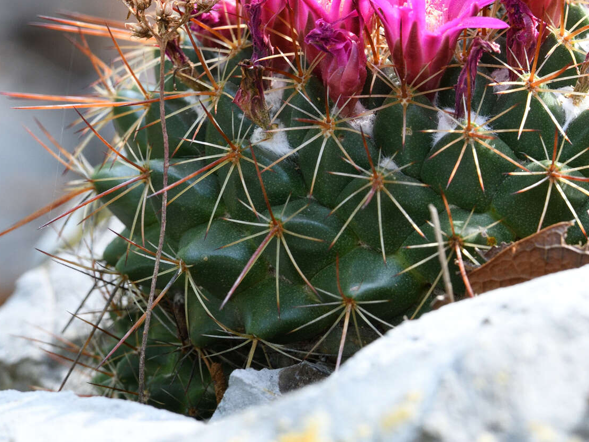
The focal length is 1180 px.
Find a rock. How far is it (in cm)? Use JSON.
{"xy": [265, 386], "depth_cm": 15.9}
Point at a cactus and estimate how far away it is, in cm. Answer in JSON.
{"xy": [398, 88], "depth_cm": 16.1}
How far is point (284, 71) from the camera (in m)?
0.169
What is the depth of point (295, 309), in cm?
16.1
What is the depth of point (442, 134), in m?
0.160
